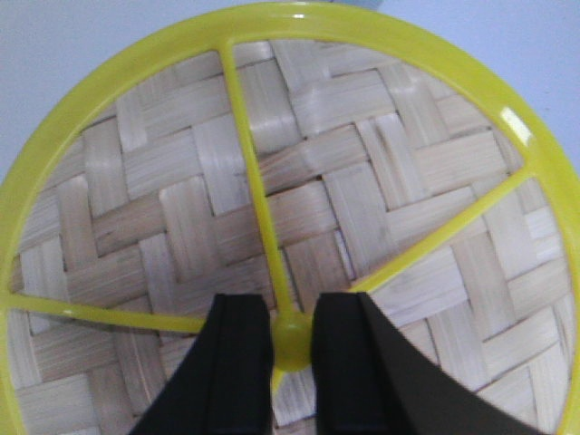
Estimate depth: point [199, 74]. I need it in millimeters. 162 millimetres
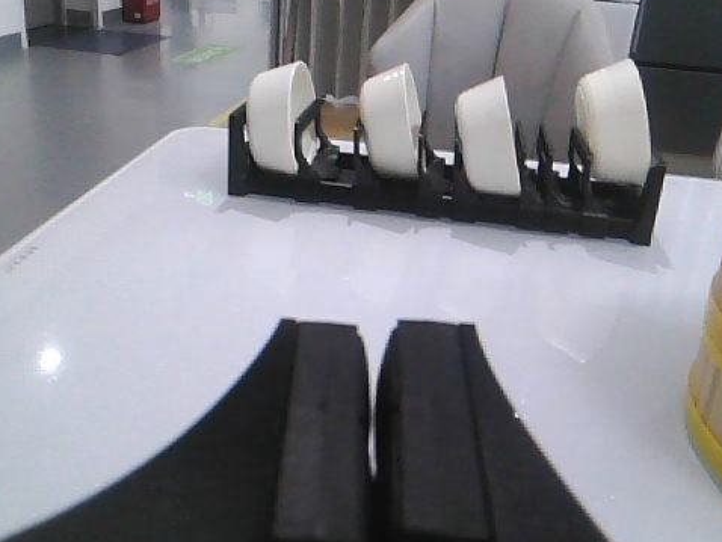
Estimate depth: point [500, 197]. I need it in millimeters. 696 millimetres
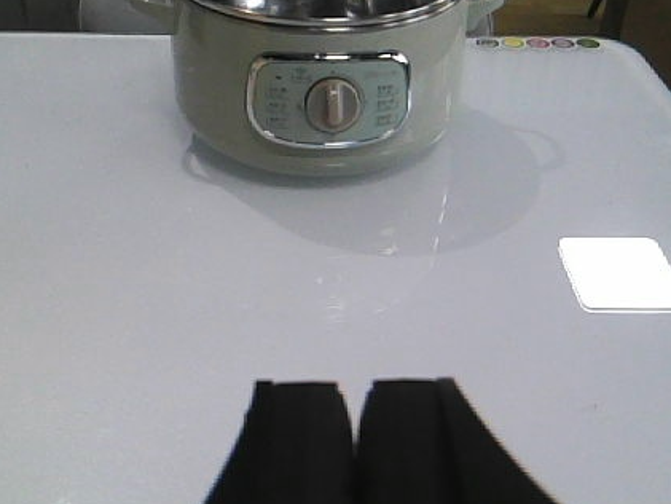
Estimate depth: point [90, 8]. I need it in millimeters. 886 millimetres
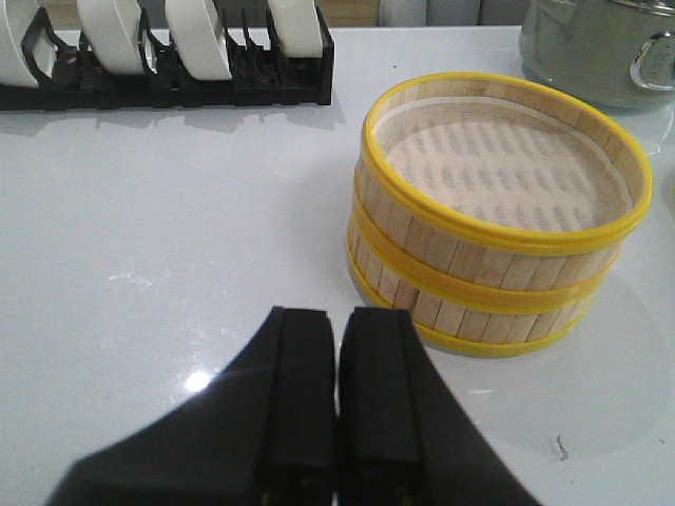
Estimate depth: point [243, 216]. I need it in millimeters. 503 millimetres
